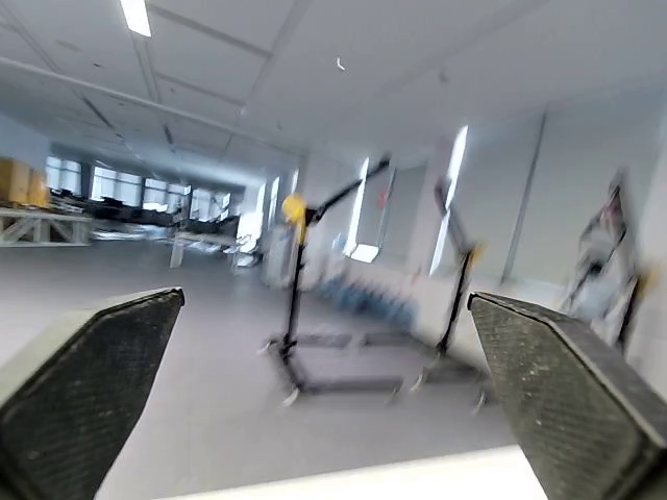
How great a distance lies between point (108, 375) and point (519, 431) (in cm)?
9.0

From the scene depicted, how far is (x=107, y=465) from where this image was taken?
0.205 ft

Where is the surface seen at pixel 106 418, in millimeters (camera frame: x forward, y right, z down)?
(63, -45, 29)

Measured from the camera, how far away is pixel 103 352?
2.48 inches

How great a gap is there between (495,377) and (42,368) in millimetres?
95

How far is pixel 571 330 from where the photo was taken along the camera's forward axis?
0.207 feet

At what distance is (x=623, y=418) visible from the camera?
0.154 feet

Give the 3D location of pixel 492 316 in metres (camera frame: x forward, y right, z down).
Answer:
(0.085, 0.043, 0.012)

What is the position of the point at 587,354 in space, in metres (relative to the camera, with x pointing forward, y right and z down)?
(0.057, 0.046, 0.015)

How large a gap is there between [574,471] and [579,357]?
20mm

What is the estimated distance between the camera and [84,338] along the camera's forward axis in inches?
2.29

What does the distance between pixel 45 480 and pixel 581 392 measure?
8.9cm

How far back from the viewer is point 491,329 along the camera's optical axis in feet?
0.279

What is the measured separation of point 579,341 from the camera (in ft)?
0.197

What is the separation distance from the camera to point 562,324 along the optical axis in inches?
2.55

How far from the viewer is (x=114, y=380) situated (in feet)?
0.217
